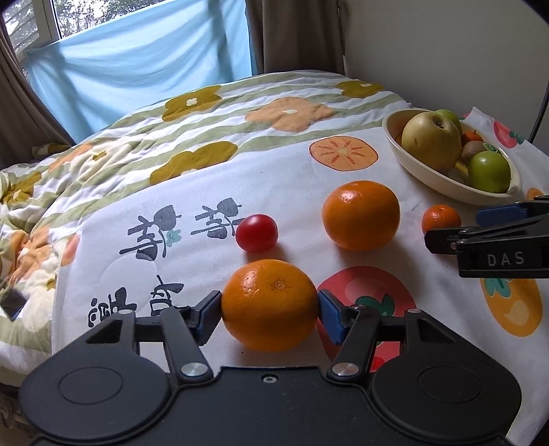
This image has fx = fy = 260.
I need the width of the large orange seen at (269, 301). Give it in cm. 5.1 centimeters
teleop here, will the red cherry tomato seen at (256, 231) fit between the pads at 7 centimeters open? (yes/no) yes
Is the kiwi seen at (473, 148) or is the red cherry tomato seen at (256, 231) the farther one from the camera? the kiwi
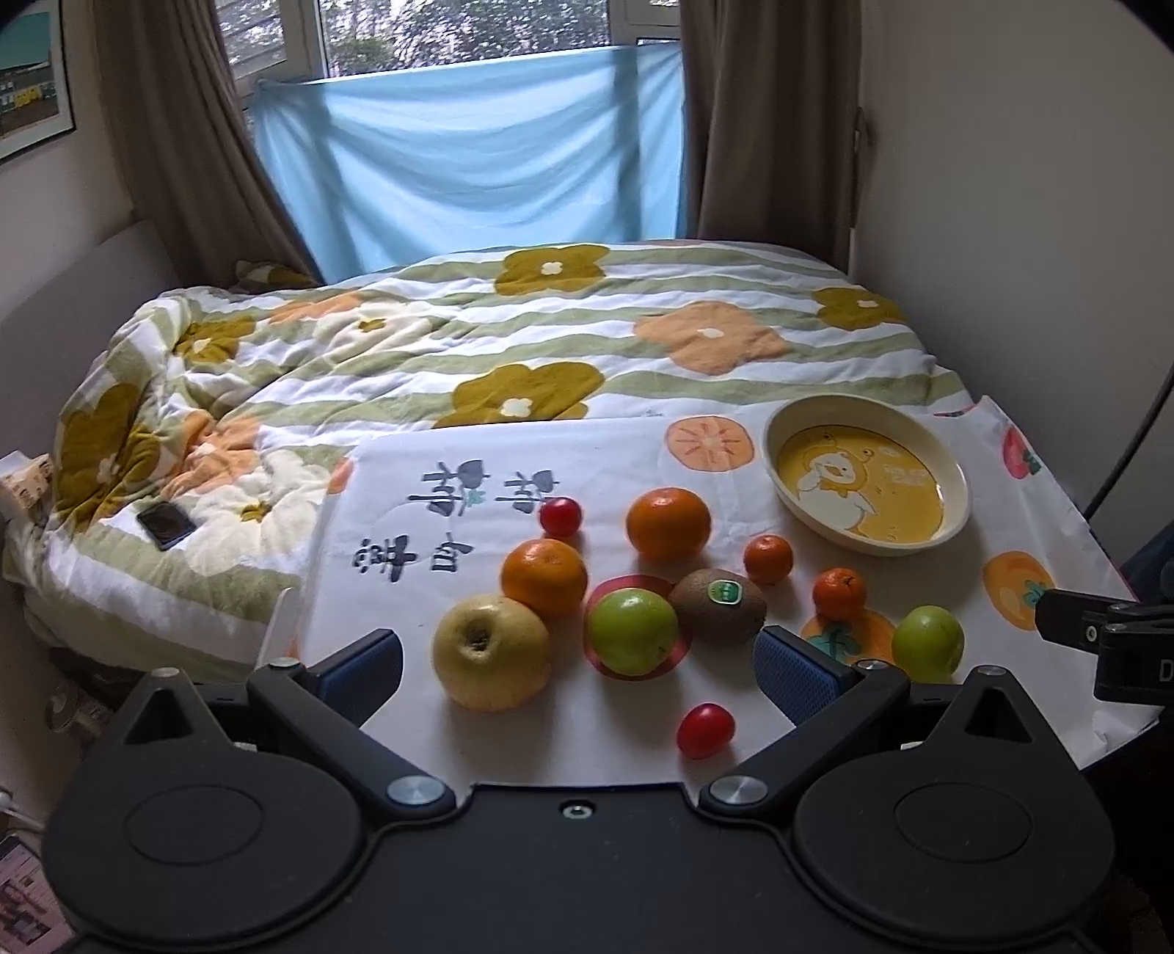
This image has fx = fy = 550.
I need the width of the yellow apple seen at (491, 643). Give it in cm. 6.9 centimeters
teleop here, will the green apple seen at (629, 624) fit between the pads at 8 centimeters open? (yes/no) yes
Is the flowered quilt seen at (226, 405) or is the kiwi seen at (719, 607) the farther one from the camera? the flowered quilt
